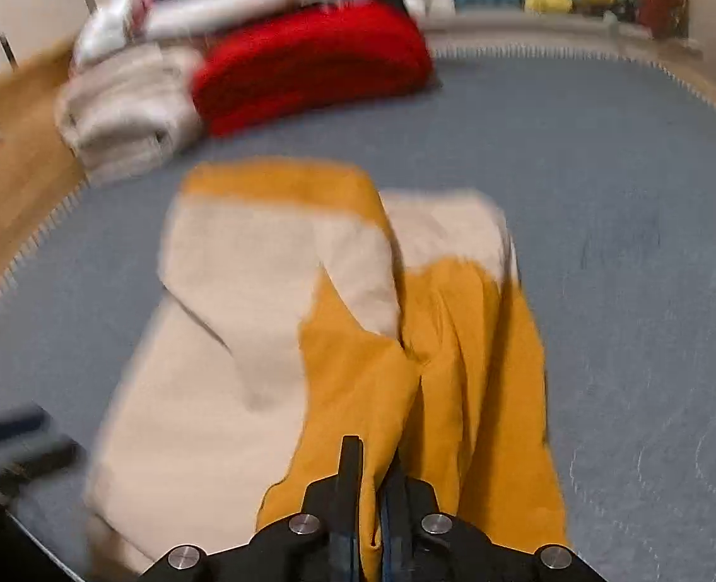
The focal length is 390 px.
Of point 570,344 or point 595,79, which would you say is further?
point 595,79

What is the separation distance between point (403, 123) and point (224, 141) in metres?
0.496

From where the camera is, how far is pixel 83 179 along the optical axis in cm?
110.4

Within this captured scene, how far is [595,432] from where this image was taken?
234 mm

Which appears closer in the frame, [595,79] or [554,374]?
[554,374]

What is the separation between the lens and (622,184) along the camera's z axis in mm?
437

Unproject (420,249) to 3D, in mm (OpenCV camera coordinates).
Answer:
(51, -35, 320)

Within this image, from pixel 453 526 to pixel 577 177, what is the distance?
0.524m

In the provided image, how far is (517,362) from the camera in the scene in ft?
0.890

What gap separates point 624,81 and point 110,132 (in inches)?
56.81

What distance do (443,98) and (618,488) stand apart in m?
0.805

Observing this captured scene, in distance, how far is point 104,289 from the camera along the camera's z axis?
57.5 centimetres

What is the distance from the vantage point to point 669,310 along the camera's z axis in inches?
11.24

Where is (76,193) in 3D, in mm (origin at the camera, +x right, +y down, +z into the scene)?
(-985, -380, 1080)

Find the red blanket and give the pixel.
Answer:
(311, 64)

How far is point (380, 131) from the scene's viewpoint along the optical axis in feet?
2.304

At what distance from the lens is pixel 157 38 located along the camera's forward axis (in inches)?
31.80

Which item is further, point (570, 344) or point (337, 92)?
point (337, 92)
